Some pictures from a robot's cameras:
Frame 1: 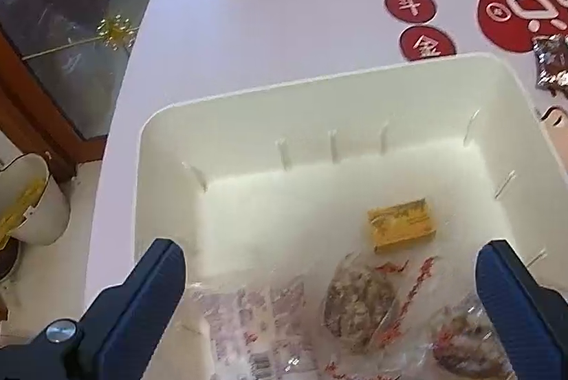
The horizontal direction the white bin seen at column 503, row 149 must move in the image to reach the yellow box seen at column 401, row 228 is left.
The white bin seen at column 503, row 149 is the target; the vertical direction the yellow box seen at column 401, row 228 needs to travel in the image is up.
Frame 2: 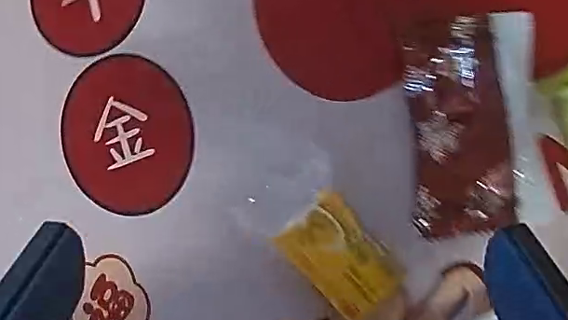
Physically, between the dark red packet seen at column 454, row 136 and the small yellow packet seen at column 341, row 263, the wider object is the dark red packet.
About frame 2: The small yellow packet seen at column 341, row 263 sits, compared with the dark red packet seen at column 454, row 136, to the left in the photo.
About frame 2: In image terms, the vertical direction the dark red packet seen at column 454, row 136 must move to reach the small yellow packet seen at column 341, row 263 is down.
